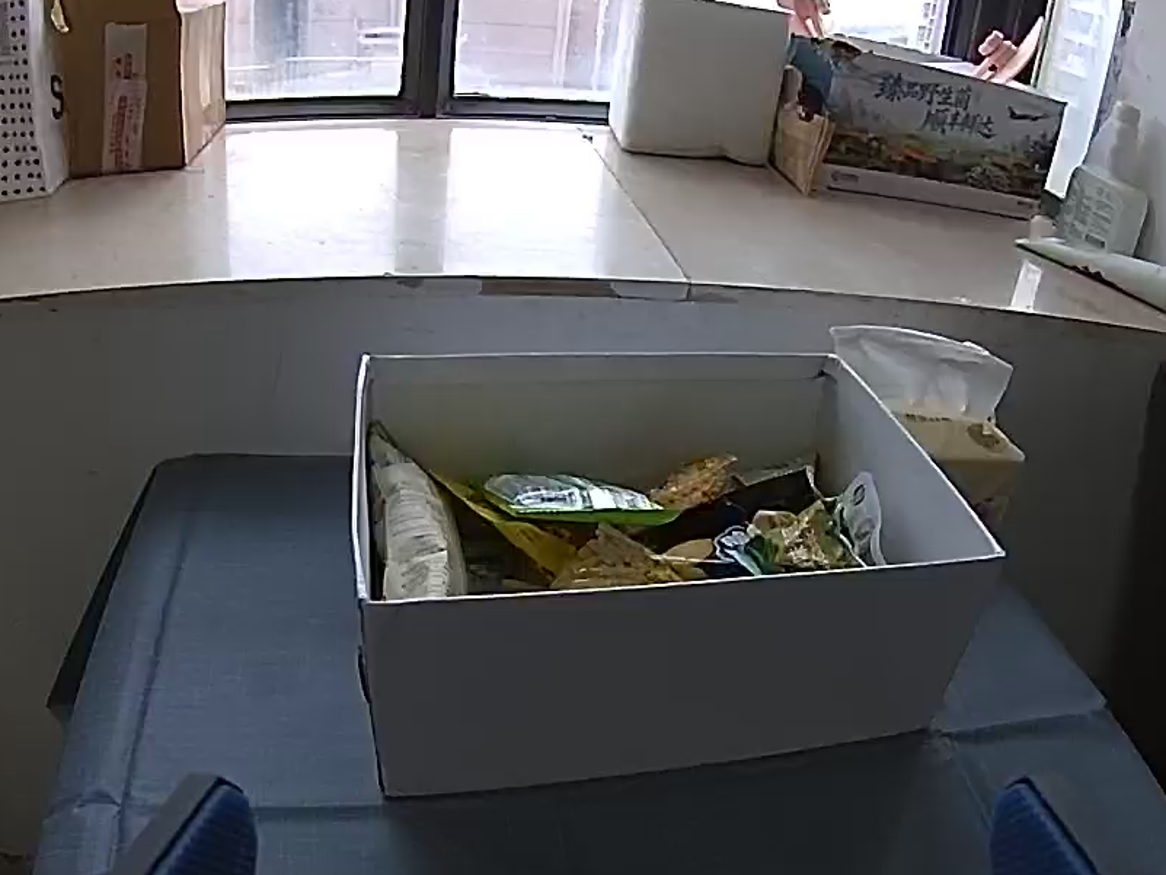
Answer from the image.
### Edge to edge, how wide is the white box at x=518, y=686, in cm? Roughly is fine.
31 centimeters

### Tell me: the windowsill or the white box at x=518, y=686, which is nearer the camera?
The white box

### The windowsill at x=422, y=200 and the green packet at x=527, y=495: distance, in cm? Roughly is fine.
39 centimeters

